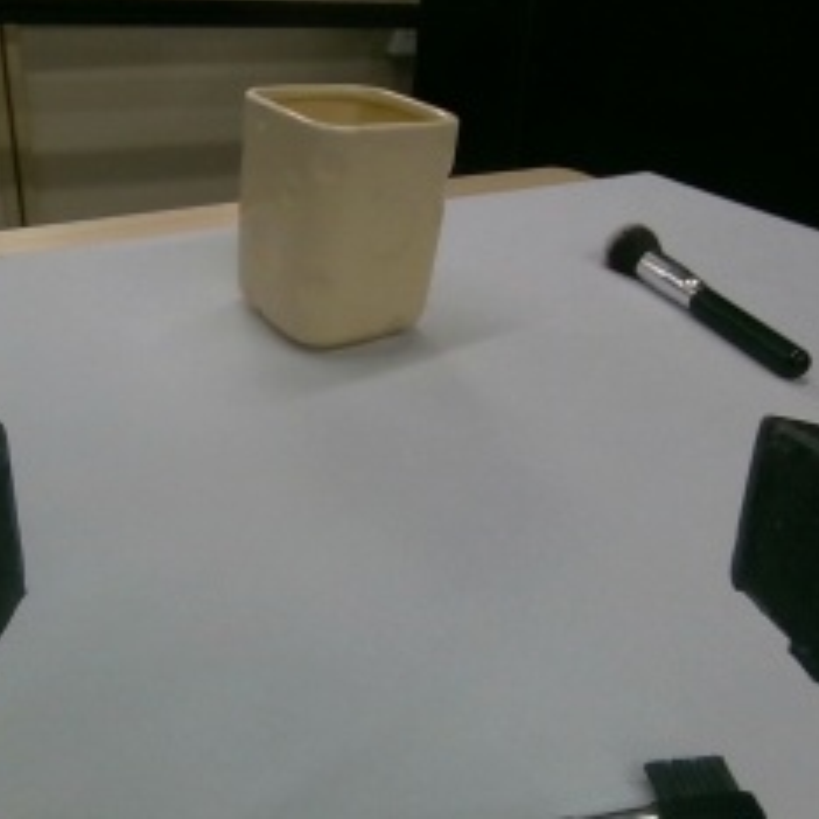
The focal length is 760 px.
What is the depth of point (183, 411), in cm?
32.1
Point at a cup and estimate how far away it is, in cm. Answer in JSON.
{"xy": [348, 145], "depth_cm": 31.6}
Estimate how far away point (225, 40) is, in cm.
160.4
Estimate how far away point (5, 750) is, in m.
0.188
